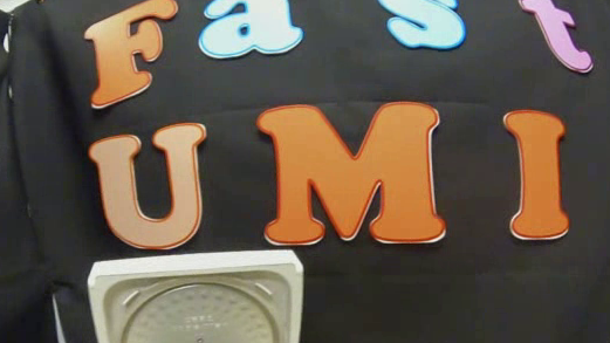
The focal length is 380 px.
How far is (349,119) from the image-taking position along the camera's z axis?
758mm

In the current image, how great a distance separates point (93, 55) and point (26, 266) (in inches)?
28.05

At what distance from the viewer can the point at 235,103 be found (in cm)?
81.6

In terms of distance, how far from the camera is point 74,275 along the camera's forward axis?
877 millimetres

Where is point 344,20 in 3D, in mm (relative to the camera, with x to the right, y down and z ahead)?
(108, -392, 792)

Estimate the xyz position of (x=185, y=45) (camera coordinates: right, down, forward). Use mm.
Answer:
(-272, -373, 863)

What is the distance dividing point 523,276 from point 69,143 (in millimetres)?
1203

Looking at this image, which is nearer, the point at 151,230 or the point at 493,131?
the point at 493,131

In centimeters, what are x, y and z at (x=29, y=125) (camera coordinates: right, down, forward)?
(-79.4, -20.5, 89.9)

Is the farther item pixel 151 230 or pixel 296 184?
pixel 151 230

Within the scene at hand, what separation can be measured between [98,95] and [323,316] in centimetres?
84.9

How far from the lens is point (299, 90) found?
2.593 feet

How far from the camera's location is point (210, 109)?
82.5cm

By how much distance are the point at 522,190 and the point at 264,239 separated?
0.571m

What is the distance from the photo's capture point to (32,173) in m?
0.885

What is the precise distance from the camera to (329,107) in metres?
0.770

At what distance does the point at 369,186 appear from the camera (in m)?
0.732

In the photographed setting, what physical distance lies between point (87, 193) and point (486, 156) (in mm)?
991

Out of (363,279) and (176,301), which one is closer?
(176,301)

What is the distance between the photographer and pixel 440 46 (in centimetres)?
74.2

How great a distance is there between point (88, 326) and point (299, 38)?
41.20 inches
